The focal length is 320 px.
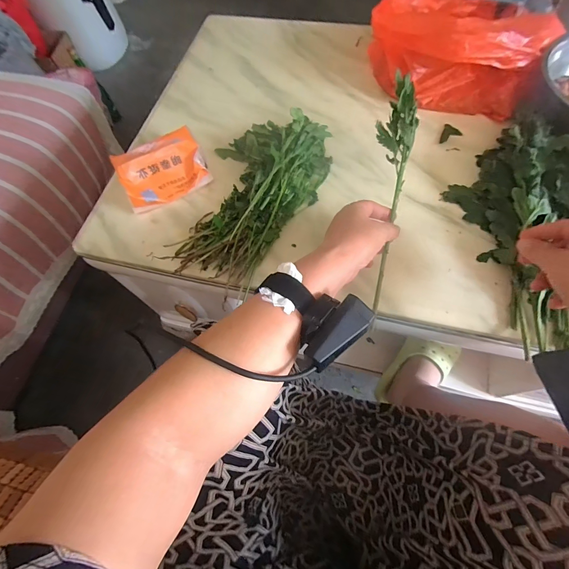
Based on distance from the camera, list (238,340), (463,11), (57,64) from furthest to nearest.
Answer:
1. (57,64)
2. (463,11)
3. (238,340)

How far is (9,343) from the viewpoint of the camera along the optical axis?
2.538ft

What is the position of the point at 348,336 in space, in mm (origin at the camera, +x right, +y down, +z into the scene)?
(53, 43, 263)

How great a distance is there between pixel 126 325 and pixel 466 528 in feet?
3.813

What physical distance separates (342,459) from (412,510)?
5.18 inches

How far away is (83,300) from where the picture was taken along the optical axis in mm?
1019

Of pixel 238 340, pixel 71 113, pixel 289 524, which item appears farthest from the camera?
pixel 71 113

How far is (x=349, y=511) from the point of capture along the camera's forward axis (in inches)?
18.22

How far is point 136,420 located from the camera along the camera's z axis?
21.1 centimetres

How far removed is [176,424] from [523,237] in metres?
0.399

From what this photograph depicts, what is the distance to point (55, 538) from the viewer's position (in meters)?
0.153

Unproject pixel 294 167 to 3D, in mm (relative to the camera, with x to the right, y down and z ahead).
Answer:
(14, -168, 453)

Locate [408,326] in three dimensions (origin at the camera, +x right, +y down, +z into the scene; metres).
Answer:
(0.166, 0.057, 0.422)

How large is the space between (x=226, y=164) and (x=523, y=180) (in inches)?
17.17

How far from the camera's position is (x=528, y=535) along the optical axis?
247 mm

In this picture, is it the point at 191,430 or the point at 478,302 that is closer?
the point at 191,430

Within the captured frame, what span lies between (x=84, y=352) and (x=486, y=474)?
1171mm

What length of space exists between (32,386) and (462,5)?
1420 millimetres

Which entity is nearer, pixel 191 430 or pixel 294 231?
pixel 191 430

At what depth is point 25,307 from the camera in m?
0.812

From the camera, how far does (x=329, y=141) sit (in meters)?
0.527

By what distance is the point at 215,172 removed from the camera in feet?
1.700

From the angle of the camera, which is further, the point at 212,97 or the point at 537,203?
the point at 212,97
